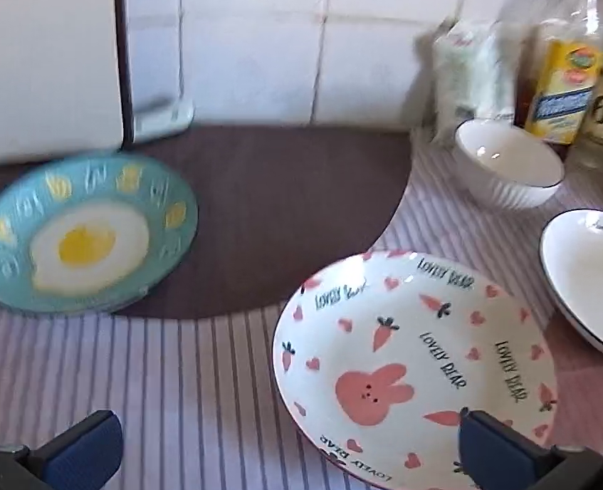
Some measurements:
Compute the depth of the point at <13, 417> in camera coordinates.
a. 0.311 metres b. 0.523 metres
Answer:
a
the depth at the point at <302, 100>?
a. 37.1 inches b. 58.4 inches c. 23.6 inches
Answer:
c
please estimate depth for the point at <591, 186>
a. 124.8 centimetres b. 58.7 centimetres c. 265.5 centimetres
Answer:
b
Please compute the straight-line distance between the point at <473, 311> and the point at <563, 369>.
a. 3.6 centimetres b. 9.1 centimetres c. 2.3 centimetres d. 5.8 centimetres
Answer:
b
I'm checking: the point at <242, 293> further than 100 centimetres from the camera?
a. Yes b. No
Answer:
b
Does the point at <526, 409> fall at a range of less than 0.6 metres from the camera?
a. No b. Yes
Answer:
b
